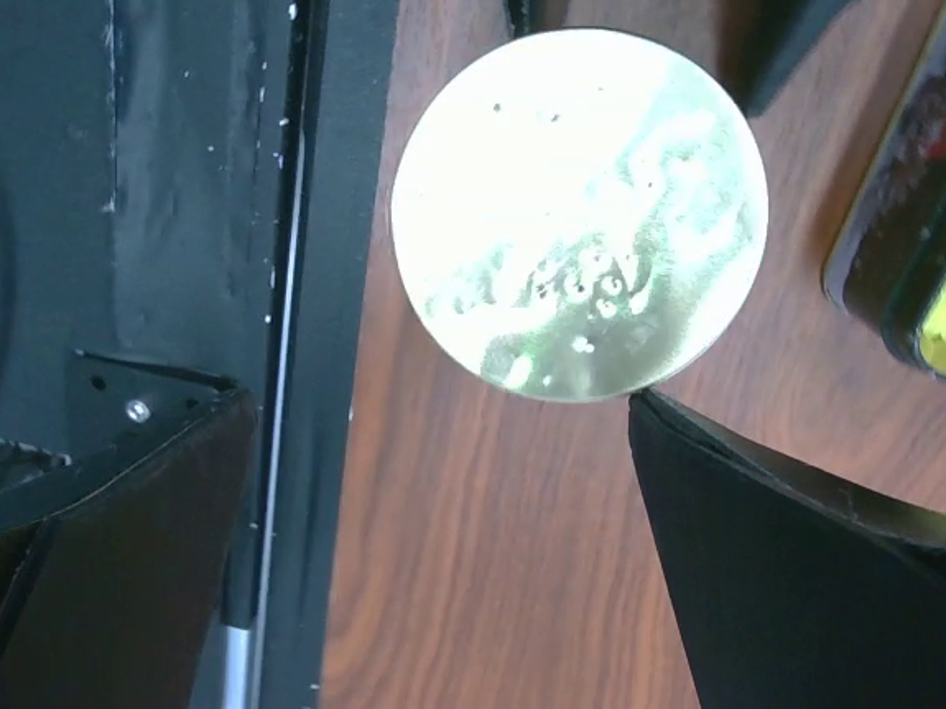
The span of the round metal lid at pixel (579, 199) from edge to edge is 8.1 cm.
